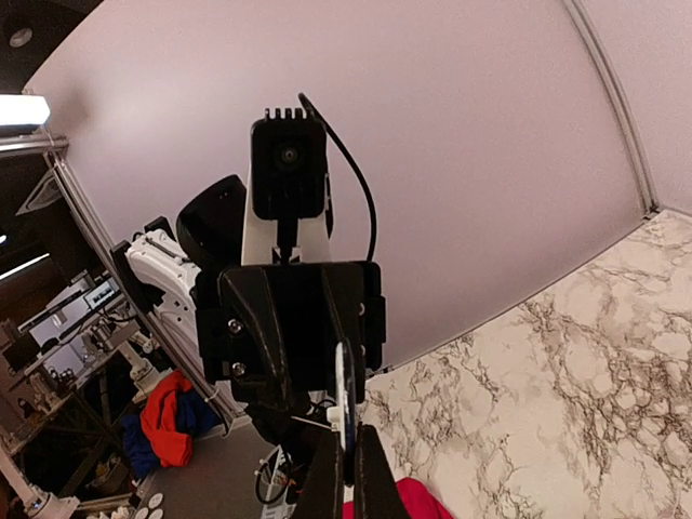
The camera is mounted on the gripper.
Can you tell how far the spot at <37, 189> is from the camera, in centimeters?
Approximately 303.8 centimeters.

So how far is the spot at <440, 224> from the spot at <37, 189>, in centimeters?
Estimated: 419.6 centimeters.

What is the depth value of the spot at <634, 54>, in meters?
Looks like 0.432 meters.

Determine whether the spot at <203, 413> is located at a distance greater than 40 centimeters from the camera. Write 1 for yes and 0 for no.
1

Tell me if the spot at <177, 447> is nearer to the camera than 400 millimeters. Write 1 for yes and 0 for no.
0

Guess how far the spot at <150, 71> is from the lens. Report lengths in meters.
It's about 0.578 meters away.

